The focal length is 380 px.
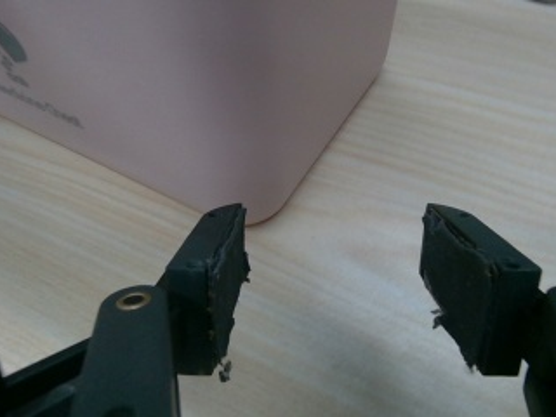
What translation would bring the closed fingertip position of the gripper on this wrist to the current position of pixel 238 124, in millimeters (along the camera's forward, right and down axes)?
(6, -28, -32)

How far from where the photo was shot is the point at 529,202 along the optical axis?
0.158 meters

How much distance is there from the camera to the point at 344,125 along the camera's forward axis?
0.634 ft

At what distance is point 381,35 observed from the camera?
0.192 meters

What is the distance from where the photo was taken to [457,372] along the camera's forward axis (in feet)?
0.394

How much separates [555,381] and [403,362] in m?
0.067

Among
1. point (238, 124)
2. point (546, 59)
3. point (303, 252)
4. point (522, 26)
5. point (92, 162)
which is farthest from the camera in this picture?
point (522, 26)

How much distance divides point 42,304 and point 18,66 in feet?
0.301

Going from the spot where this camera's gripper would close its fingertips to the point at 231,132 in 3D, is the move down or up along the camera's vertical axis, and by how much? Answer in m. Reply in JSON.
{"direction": "up", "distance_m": 0.030}

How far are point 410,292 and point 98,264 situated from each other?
12.2 centimetres

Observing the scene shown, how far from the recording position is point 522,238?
14.7cm

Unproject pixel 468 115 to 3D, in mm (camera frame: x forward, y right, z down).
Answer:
(193, 101, -49)

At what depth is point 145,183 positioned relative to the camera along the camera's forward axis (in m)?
0.172

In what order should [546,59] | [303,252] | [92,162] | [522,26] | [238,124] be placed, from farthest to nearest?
[522,26]
[546,59]
[92,162]
[303,252]
[238,124]

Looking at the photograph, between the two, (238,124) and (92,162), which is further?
(92,162)

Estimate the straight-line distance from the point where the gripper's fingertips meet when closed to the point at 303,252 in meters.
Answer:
0.041

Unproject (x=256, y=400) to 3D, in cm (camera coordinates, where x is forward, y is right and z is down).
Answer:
(12.0, -0.7, 6.1)

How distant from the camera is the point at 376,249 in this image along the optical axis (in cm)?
14.9

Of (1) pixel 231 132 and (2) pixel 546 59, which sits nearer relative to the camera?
(1) pixel 231 132

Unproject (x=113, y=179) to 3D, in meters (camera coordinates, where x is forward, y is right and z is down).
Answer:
(0.181, -0.076, -0.013)

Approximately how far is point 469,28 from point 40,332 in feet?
0.946

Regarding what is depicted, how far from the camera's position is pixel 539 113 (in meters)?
0.190

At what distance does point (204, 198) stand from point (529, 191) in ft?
0.462

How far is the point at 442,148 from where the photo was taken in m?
0.180

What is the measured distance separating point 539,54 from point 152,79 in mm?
233

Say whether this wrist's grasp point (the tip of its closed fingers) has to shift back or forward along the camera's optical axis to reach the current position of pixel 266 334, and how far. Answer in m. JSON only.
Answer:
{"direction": "forward", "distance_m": 0.021}
